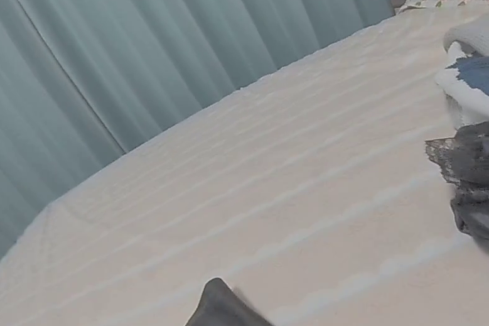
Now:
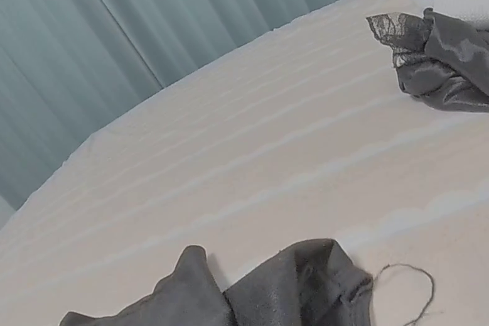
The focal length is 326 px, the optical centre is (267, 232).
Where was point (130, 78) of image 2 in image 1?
[90, 143]
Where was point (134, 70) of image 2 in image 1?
[93, 134]
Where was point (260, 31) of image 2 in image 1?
[226, 90]
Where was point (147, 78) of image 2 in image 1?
[107, 142]
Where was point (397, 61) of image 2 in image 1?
[456, 194]
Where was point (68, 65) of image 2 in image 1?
[23, 129]
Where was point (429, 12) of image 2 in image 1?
out of view
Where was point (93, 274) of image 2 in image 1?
out of view
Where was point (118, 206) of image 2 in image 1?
out of view
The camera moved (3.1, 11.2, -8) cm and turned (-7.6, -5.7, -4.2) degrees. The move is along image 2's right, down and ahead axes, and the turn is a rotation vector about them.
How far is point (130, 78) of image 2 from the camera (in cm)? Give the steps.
In image 1: (90, 143)
Lens distortion: too large to triangulate
Estimated depth ~ 149.7 cm
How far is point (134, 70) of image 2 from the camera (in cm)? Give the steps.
In image 1: (93, 134)
Lens distortion: too large to triangulate
Estimated depth ~ 146.8 cm
